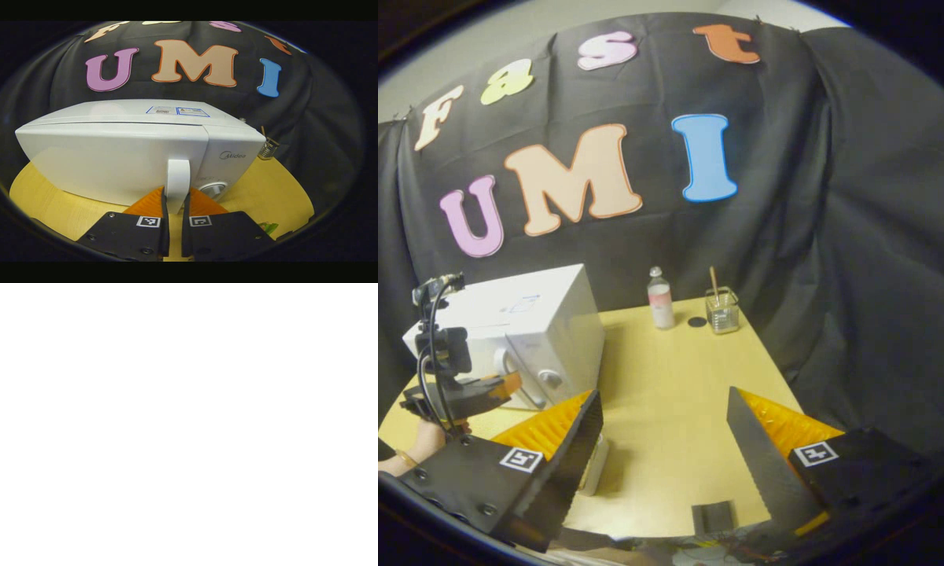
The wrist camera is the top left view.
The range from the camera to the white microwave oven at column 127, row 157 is 11.2 cm.
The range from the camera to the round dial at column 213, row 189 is 15.7 cm.
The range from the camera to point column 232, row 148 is 12.3 cm.
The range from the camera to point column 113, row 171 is 12.2 cm.
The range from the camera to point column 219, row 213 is 8.7 cm.
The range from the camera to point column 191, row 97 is 49.5 cm.
